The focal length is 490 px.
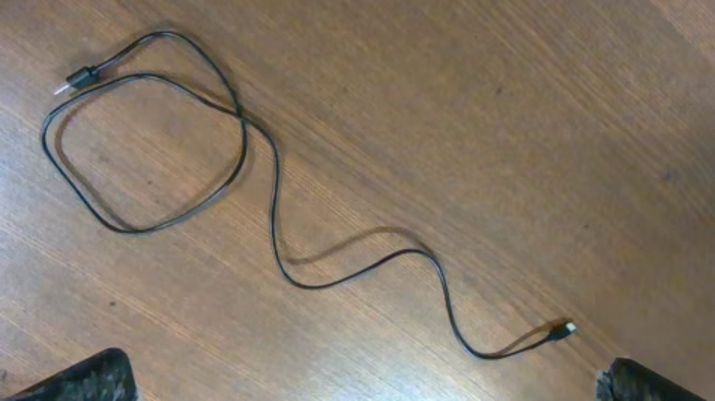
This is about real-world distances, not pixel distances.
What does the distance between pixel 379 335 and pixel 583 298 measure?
0.600 feet

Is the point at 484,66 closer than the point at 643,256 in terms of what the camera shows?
Yes

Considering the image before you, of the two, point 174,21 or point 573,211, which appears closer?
point 174,21

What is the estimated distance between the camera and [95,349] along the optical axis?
38.6 centimetres

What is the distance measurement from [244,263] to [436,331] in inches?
6.64

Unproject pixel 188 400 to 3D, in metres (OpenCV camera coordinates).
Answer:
(-0.137, 0.162, 0.398)

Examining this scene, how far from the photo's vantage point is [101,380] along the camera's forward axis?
84 mm

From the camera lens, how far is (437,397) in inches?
16.41

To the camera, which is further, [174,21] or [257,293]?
[257,293]

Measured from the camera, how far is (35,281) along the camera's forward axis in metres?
0.38

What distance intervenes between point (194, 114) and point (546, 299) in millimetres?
325

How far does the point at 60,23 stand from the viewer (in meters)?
0.35

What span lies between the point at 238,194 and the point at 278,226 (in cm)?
3.9

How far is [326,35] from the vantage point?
0.37 meters

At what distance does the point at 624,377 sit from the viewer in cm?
8.8

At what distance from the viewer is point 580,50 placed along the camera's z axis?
0.39 metres

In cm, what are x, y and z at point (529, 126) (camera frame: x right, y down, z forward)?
(14.1, -6.0, 39.4)

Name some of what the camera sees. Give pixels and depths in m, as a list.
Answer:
- small plug (564, 331): 0.419 m
